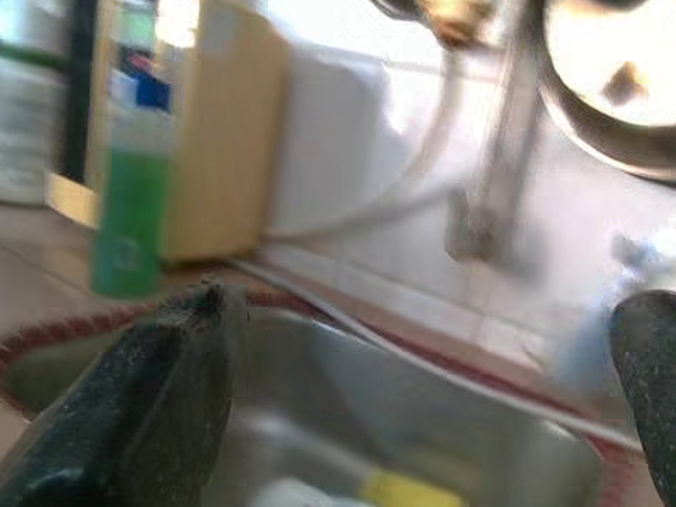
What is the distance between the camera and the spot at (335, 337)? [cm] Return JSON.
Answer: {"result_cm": 59.7}
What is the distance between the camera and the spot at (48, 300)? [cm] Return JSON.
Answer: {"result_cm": 49.3}
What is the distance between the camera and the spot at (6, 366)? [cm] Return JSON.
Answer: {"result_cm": 39.5}
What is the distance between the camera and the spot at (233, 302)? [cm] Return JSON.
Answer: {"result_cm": 9.4}
